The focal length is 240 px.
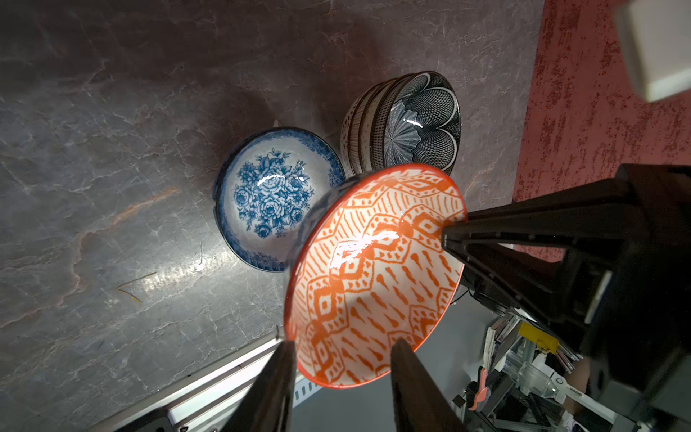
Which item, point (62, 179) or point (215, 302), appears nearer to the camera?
point (62, 179)

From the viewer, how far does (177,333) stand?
0.248 meters

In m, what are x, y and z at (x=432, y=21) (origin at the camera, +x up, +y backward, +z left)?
(0.255, -0.343, -0.127)

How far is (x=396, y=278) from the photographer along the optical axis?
170 mm

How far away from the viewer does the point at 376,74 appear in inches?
12.24

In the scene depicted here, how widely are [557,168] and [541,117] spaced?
12.2 cm

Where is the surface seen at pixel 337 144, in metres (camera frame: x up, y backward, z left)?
(0.081, -0.303, 0.006)

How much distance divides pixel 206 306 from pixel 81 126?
179 millimetres

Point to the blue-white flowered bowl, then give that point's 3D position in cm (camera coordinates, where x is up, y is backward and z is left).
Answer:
[269,194], at (1.8, -24.4, 7.4)

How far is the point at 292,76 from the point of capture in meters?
0.254

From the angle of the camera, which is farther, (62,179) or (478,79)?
(478,79)

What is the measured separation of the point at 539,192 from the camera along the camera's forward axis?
632mm

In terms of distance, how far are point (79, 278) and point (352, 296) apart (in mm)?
223

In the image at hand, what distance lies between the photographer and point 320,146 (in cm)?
21.5

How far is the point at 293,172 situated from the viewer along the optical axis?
0.249 metres

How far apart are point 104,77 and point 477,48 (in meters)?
0.496

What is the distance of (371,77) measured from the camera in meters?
0.307

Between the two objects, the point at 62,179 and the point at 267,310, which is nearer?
the point at 62,179
